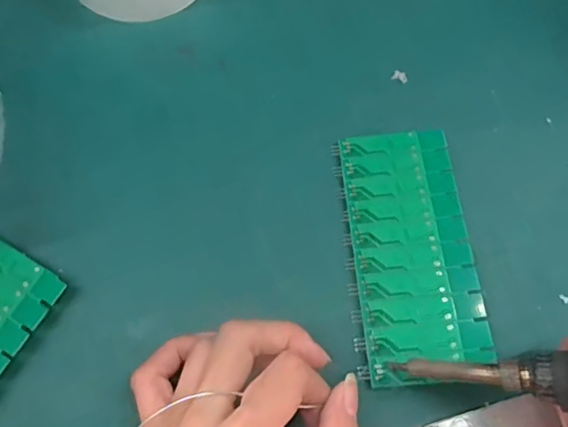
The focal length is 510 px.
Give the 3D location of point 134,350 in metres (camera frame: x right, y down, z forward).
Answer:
(-0.076, 0.069, 0.265)

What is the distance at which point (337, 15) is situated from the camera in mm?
338

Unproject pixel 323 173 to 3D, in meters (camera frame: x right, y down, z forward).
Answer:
(0.024, -0.025, 0.302)

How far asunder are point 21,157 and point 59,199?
36 mm

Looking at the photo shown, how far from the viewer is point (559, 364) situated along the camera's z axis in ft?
0.700

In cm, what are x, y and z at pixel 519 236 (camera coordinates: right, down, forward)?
(13.8, 1.3, 30.1)

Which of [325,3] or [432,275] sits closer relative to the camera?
[432,275]

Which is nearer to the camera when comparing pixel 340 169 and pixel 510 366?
pixel 510 366

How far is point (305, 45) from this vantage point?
0.330m

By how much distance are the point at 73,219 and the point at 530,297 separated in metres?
0.256

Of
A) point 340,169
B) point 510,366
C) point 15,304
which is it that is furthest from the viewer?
point 340,169

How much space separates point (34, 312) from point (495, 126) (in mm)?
287

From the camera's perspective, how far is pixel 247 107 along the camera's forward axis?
0.313 meters

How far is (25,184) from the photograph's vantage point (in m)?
0.289

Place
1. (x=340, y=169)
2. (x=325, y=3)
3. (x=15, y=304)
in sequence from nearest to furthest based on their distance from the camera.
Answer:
1. (x=15, y=304)
2. (x=340, y=169)
3. (x=325, y=3)

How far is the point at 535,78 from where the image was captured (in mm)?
335

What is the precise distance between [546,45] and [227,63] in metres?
0.224

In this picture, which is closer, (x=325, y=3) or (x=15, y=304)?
(x=15, y=304)

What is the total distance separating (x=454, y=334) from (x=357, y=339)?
0.161ft

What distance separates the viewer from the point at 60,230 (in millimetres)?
281

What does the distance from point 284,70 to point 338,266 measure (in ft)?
0.433

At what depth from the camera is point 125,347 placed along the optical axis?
0.264 meters

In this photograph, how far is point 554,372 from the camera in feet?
0.702
